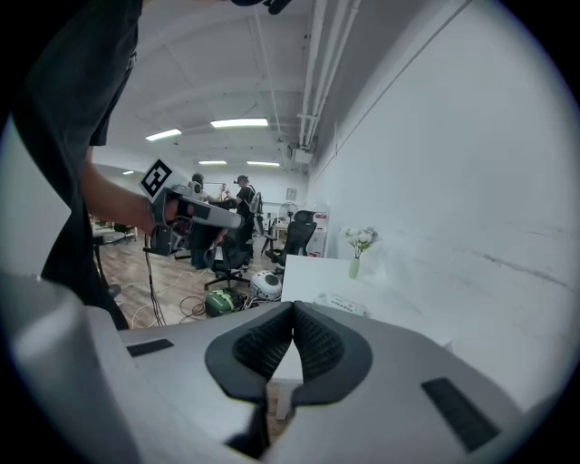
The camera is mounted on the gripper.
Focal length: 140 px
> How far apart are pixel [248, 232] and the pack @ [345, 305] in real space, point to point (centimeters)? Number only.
167.5
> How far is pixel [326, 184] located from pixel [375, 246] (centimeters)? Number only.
205.2
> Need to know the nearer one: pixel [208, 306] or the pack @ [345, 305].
pack @ [345, 305]
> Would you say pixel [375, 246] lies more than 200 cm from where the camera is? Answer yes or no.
No
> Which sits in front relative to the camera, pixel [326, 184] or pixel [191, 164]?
pixel [326, 184]
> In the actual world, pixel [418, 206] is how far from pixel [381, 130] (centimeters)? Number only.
77.9
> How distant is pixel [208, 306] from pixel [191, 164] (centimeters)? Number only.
573.2
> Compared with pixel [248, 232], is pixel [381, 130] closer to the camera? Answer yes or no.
Yes
